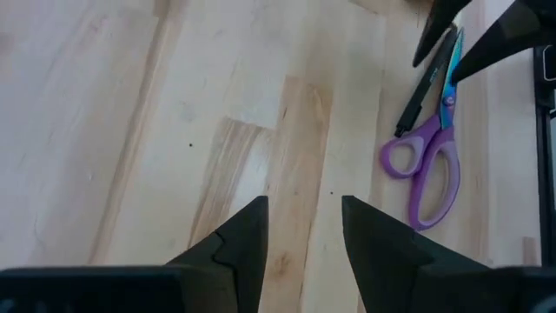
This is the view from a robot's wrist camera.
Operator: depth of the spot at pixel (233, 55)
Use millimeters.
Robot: 222 mm
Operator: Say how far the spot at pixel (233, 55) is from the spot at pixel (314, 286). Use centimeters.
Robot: 18.7 cm
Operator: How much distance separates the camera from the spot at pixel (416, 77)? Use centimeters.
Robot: 26.5 cm
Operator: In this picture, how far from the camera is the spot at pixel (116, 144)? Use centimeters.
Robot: 18.9 cm
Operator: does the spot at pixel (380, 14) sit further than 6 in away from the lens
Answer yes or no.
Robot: yes
